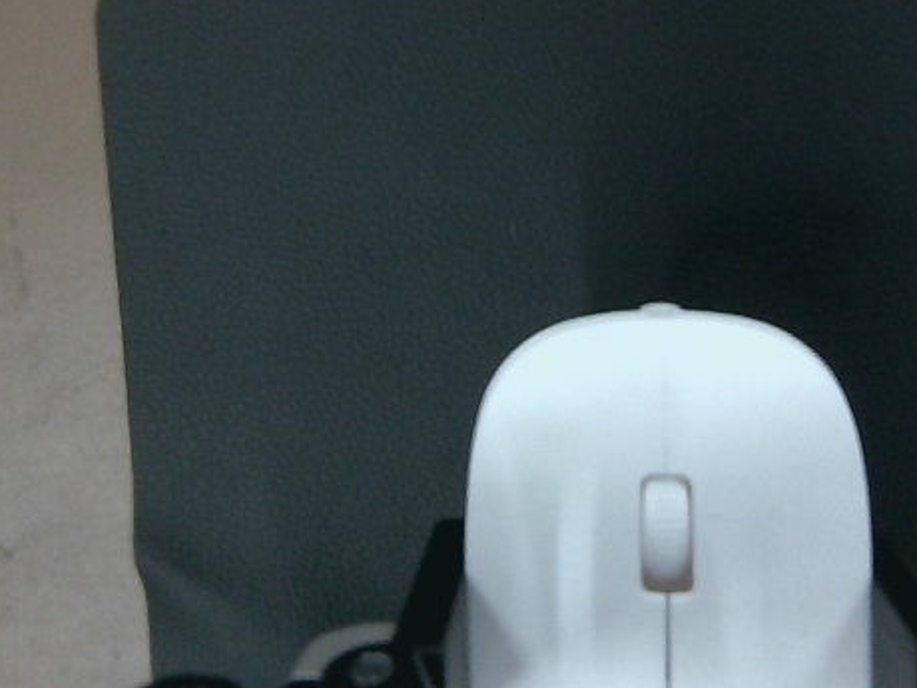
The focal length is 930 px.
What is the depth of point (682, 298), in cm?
17.9
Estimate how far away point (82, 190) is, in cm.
18.1
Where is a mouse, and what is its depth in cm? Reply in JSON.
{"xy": [670, 533], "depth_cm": 13.0}
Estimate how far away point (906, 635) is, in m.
0.118
